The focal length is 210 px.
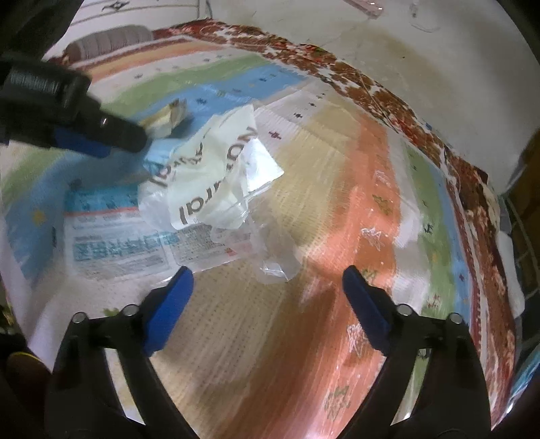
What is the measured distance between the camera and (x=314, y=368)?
0.426ft

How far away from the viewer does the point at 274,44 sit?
743 millimetres

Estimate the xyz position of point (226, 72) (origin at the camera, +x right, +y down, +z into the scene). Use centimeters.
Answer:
(-10.2, -35.0, 42.1)

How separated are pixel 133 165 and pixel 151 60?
18.07 inches

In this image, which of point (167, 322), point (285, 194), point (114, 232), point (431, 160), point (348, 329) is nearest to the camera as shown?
point (167, 322)

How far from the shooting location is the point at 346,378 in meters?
0.131

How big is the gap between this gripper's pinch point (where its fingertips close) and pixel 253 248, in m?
0.054

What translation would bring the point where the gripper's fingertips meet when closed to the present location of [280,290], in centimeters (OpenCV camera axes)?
(0.9, 2.8, 3.6)

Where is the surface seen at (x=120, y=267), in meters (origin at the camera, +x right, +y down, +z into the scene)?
(-0.114, 0.042, 0.128)

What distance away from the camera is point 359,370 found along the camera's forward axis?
137 millimetres

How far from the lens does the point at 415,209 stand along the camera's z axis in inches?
12.73

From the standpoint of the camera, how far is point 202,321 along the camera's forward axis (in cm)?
13.1

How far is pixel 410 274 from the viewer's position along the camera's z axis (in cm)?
22.7

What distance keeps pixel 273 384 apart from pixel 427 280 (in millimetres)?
260

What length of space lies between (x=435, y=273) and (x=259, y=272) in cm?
29.9

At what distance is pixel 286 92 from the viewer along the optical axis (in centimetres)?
42.7

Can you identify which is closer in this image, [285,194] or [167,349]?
[167,349]

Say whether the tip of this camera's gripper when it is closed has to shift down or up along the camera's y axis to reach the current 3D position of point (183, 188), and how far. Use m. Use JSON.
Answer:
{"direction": "up", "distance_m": 0.056}

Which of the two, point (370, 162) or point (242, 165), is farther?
point (370, 162)

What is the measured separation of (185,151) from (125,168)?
0.251ft

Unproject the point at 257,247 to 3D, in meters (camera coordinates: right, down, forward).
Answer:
(-0.010, 0.030, 0.182)

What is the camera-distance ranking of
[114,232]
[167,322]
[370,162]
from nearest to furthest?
[167,322], [114,232], [370,162]

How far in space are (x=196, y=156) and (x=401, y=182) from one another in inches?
15.58

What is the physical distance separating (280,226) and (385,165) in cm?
30.4

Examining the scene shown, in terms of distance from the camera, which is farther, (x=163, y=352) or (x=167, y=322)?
(x=163, y=352)

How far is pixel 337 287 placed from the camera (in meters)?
0.183

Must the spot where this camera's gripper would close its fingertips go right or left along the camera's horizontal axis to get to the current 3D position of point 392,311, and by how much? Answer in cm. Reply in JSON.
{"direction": "right", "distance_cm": 5.2}
